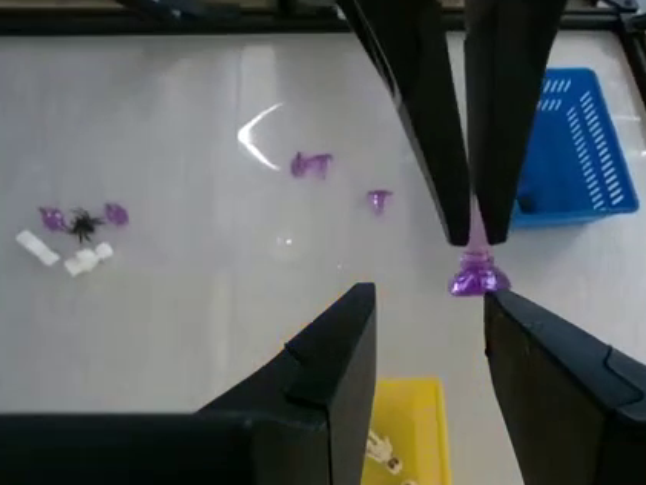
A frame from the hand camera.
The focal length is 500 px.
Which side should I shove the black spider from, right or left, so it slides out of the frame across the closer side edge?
right
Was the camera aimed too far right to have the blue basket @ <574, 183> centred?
no
